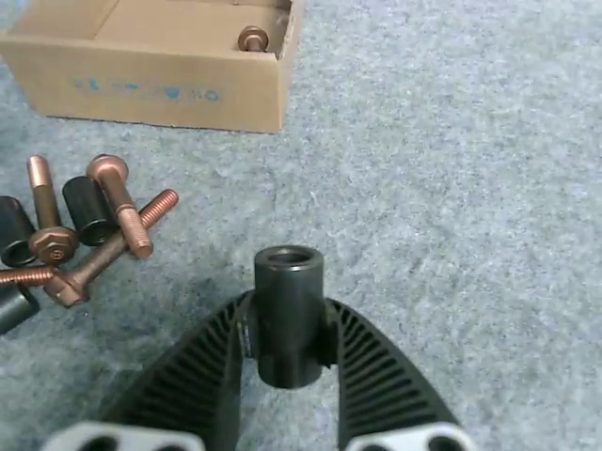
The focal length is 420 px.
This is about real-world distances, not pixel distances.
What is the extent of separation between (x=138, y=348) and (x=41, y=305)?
0.168 ft

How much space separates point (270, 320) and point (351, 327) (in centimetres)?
2.2

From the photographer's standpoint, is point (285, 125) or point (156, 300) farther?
point (285, 125)

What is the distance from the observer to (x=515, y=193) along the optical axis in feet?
0.758

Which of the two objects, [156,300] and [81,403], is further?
[156,300]

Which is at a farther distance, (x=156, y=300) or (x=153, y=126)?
(x=153, y=126)

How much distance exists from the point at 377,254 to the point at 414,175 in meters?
0.058

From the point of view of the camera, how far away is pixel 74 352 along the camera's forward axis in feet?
0.582

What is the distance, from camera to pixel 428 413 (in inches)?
3.22

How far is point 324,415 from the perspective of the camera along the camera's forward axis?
0.164m

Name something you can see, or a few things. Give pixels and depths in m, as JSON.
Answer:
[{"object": "sleeve", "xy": [289, 272], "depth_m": 0.113}]

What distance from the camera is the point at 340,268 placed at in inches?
7.96

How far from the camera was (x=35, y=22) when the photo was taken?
0.243 meters

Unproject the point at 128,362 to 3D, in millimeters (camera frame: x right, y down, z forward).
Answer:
(-76, 56, 175)

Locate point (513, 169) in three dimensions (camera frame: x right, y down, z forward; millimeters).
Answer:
(114, -32, 241)

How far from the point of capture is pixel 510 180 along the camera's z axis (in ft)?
0.775

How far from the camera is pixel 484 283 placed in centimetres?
19.8

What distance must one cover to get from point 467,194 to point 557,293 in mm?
65
